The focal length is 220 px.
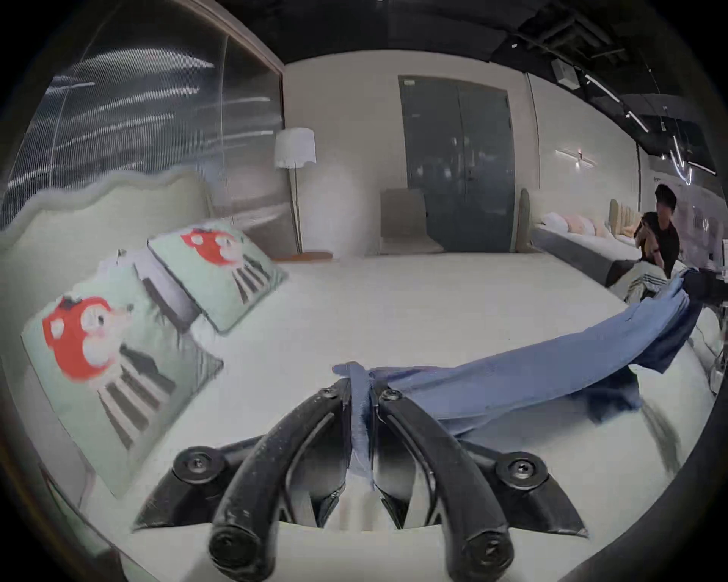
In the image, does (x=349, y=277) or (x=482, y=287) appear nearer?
(x=482, y=287)

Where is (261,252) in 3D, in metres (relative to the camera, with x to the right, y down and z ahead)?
(-0.420, -0.156, 0.804)

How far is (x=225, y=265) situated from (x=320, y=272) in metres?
0.400

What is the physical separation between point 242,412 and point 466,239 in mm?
2834

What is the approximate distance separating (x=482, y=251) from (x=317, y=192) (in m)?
2.234

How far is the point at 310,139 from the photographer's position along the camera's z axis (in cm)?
151.1

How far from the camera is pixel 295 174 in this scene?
2.192 metres

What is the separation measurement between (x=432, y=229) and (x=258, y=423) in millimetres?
2604

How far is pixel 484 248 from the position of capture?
2.568m

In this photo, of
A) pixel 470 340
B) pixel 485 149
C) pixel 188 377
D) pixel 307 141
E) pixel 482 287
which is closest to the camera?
pixel 188 377

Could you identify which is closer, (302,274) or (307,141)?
(302,274)

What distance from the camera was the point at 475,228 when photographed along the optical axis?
2458mm

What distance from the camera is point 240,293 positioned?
24.09 inches

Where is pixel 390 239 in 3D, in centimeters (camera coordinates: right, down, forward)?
(21.0, -41.4, 169.5)

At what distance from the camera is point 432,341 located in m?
0.455

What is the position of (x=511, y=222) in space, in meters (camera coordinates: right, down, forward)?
(1.973, -0.916, 2.376)

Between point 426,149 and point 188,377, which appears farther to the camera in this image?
point 426,149

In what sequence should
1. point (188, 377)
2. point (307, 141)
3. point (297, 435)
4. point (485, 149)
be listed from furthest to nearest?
point (485, 149), point (307, 141), point (188, 377), point (297, 435)

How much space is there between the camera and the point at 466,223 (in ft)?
7.986

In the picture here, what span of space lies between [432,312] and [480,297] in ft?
0.626

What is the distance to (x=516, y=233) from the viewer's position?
95.48 inches

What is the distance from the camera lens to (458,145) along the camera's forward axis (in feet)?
6.594

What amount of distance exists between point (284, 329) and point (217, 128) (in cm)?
153.5
